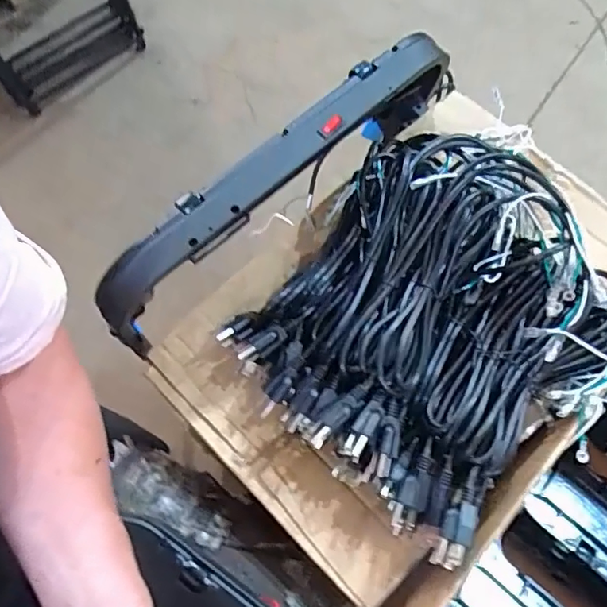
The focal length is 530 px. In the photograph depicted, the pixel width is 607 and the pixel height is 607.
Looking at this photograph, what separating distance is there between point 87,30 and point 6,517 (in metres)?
2.108

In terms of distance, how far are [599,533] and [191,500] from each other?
0.509 metres

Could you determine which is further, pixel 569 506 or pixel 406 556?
pixel 569 506

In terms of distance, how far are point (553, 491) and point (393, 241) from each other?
0.423 m

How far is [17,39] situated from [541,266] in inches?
83.07

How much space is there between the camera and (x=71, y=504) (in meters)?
0.403

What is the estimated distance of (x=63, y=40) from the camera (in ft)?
6.371

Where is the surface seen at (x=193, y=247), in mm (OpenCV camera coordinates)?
(-102, -52, 487)

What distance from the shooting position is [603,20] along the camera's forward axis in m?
2.034

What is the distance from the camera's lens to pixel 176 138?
6.362ft

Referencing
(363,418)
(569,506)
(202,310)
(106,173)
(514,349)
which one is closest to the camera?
(363,418)

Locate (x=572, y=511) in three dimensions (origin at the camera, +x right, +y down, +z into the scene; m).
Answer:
(0.350, 0.270, 0.685)

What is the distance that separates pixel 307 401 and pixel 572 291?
28.3 centimetres

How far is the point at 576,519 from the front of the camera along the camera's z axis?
2.227 feet

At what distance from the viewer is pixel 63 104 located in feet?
6.221

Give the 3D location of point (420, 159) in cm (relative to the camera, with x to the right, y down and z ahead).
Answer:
(13.0, -16.1, 58.7)

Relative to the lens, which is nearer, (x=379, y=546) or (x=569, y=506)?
(x=379, y=546)

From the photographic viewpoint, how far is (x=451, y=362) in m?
0.547

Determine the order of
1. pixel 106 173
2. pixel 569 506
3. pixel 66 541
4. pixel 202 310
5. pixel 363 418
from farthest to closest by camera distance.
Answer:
pixel 106 173, pixel 569 506, pixel 202 310, pixel 363 418, pixel 66 541

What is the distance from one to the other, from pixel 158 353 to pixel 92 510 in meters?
0.209

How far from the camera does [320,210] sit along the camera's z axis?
25.99 inches

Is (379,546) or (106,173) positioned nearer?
(379,546)

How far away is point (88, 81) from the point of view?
6.322ft
